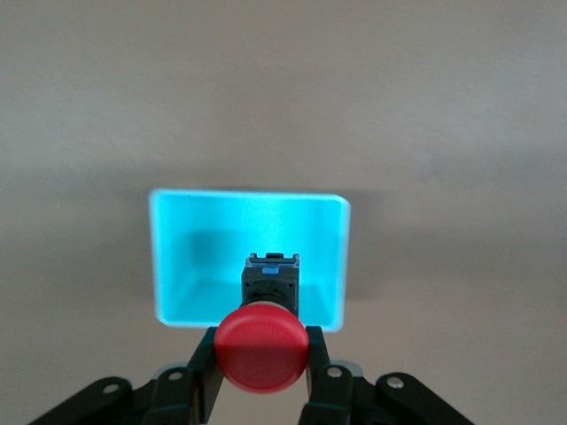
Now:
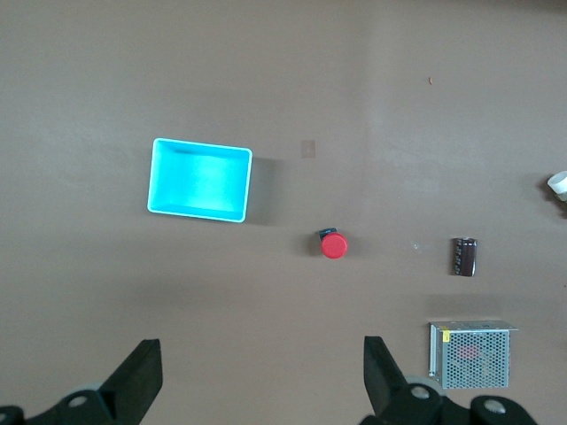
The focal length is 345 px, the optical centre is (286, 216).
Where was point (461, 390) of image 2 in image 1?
out of view
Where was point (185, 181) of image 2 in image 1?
[216, 241]
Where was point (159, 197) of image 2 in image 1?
[177, 282]
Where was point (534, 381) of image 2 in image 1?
out of view
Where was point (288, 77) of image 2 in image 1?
[387, 33]
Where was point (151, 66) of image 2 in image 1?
[125, 38]
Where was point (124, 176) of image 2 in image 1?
[111, 242]
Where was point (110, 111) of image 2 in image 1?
[65, 130]
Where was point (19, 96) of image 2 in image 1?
out of view
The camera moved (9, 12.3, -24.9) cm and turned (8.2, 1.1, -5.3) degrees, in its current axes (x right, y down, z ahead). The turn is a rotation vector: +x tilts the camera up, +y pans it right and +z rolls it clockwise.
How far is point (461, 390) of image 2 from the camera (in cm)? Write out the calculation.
Same point in image 1: out of view, so can't triangulate
Estimated depth ≈ 59.9 cm
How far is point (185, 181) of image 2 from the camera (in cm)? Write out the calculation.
Same point in image 1: (216, 241)
Lens distortion: small
Corrected for the turn = (216, 241) rotated by (-8.2, -1.1, 5.3) degrees = (203, 285)
Parallax in y = 285 − 181 = 104 px
Pixels from centre = 285 − 216 = 69 px
Depth = (focal length × move down − pixels from centre × move ahead) / parallax = (345 × 12.3 − 69 × (-24.9)) / 104 = (4243.5 − (-1718.1)) / 104 = 5961.6 / 104 = 57.3 cm
